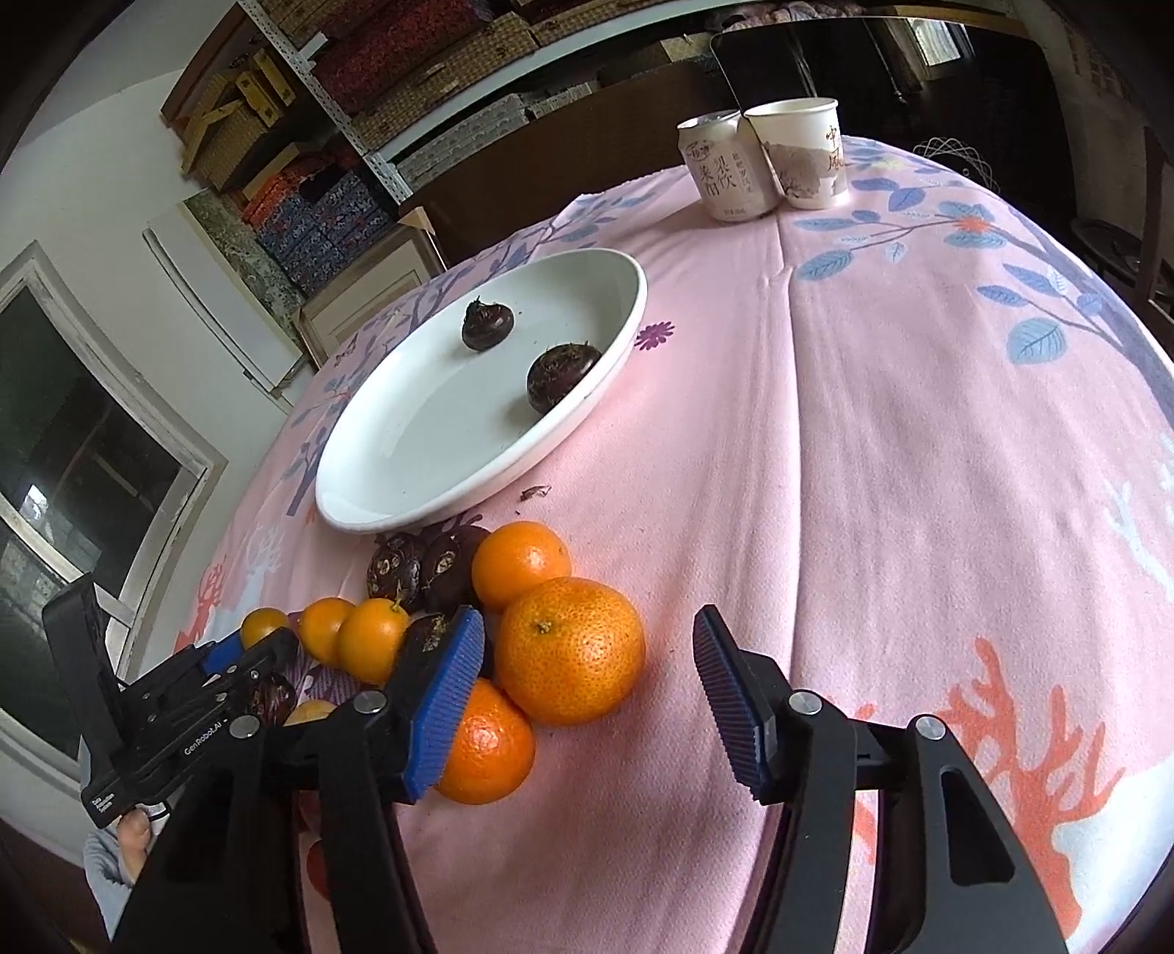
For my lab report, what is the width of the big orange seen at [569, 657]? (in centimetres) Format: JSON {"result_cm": 4.3}
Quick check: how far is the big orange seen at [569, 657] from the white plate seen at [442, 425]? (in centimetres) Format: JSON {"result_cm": 21.5}
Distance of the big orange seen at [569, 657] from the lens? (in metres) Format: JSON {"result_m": 0.117}
